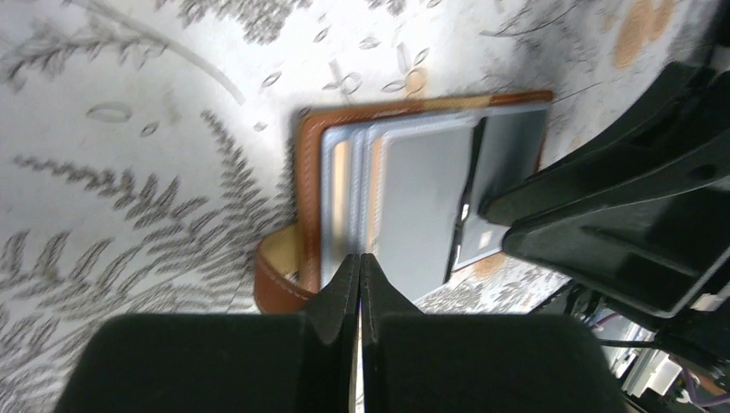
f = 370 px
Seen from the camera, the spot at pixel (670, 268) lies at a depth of 16.0 centimetres.
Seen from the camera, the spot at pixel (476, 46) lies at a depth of 16.1 centimetres.
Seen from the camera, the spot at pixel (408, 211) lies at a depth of 16.3 centimetres.
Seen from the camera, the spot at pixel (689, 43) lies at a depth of 31.4 centimetres.
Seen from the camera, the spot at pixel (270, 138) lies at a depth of 12.1 centimetres.
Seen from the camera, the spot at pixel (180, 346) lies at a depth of 3.2 centimetres.
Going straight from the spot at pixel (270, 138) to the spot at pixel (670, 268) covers 17.6 centimetres.
